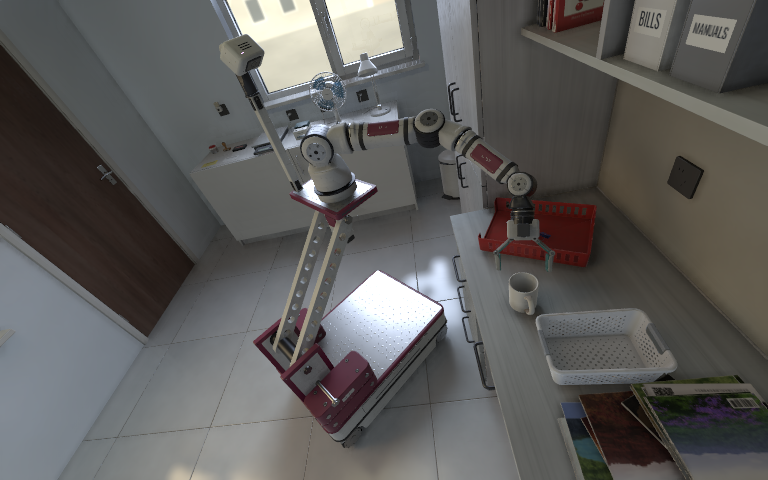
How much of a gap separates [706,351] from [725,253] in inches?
9.42

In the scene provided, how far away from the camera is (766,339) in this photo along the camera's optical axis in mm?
709

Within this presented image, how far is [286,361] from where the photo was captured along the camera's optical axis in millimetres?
1523

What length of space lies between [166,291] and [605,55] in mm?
3095

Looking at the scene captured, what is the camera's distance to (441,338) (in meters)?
1.76

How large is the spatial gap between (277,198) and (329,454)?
190.4cm

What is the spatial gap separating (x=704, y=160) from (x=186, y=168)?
351.0 centimetres

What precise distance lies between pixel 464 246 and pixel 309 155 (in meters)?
0.66

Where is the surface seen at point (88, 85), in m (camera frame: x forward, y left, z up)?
(2.311, 2.140, 1.119)

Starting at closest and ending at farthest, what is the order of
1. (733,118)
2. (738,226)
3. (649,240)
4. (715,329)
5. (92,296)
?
(733,118) < (738,226) < (715,329) < (649,240) < (92,296)

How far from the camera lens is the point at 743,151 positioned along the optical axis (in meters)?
0.68

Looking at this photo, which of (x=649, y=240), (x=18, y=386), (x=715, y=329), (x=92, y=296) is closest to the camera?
(x=715, y=329)

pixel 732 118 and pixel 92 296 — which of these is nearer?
pixel 732 118

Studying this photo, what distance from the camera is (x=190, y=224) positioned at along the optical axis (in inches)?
119.13

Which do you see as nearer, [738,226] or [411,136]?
[738,226]

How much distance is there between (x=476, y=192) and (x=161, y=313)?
8.458 feet

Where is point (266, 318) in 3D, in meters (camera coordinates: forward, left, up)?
(2.244, 0.826, -0.552)

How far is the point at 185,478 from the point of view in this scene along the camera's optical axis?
5.132 ft

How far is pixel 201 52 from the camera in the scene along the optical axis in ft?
7.90

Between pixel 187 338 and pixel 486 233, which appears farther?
pixel 187 338

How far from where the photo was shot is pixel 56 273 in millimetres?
1889

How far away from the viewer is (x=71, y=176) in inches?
82.12

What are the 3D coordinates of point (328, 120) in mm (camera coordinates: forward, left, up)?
(2665, 464, 998)
